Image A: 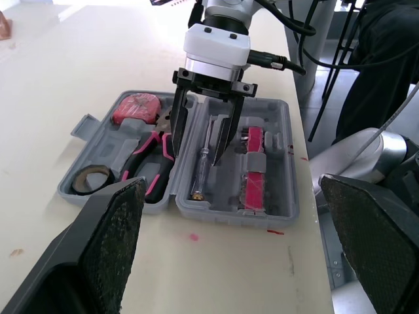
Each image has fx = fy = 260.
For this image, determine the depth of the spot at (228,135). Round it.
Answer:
26 cm
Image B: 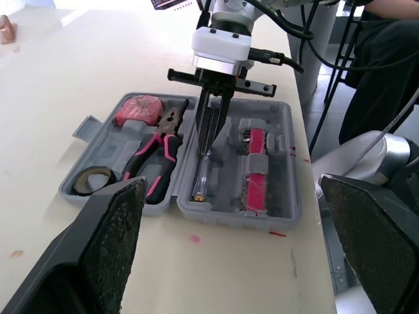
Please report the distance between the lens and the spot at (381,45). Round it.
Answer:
82 cm
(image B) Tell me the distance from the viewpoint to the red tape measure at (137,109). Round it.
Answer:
34 cm
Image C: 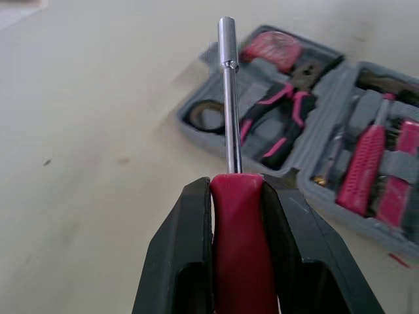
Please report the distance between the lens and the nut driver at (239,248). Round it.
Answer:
8 cm
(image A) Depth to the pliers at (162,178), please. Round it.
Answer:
26 cm
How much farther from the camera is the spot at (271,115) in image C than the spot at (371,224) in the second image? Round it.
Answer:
18 cm
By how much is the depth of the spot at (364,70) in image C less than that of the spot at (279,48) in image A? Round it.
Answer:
21 cm
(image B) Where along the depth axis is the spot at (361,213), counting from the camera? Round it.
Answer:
8 cm
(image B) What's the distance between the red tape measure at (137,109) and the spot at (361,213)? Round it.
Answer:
31 cm
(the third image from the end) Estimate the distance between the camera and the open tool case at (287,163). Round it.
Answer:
28 cm
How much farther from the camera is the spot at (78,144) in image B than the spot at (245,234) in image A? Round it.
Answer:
8 cm
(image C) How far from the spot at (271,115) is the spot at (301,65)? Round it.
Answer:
9 cm
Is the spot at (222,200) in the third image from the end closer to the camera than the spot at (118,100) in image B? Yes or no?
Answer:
Yes
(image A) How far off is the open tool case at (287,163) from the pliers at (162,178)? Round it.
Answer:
13 cm
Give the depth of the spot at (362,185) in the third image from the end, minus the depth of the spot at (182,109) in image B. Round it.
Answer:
-25 cm
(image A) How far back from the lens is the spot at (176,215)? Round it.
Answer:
25 cm
